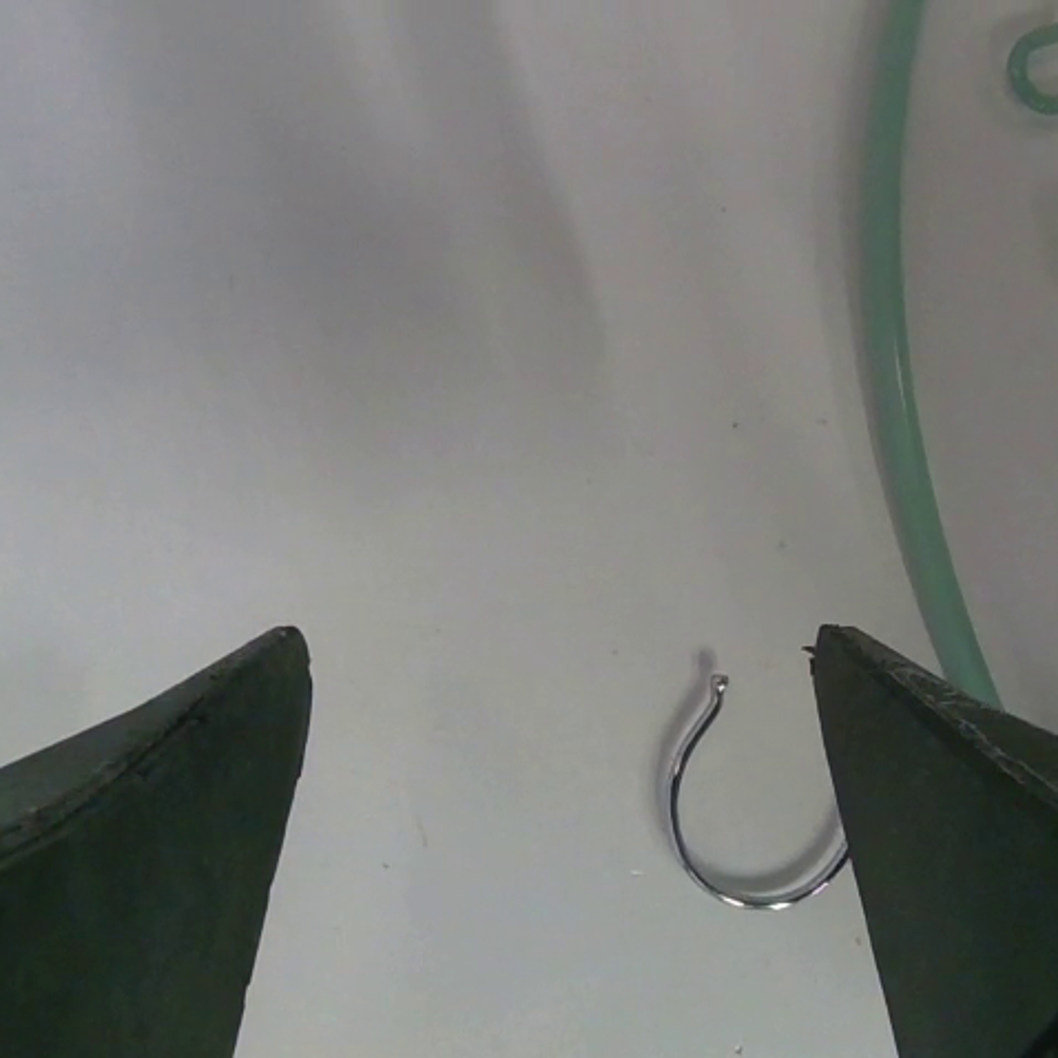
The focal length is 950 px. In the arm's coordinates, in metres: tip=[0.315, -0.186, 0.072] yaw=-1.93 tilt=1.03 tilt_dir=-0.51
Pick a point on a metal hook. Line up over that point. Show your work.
Metal hook: pixel (758, 901)
Going straight down, the gripper lands at: (493, 653)
Gap right in the picture ~ 0.062 m
Gap up in the picture ~ -0.058 m
Picture right, in the arm's axes = (cos(yaw), sin(yaw)) = (cos(-1.93), sin(-1.93)) = (-0.352, -0.936)
Picture up, in the arm's axes = (-sin(yaw), cos(yaw)) = (0.936, -0.352)
Move = gap right * picture right + gap up * picture up = 0.062 * (-0.352, -0.936) + (-0.058) * (0.936, -0.352) = (-0.076, -0.038) m
Goal = tip + move = (0.315, -0.186) + (-0.076, -0.038) = (0.239, -0.224) m
Length of the move = sqrt((-0.076)**2 + (-0.038)**2) = 0.085 m
Lined up already (within 0.02 m)? 0.085 >= 0.02, so no
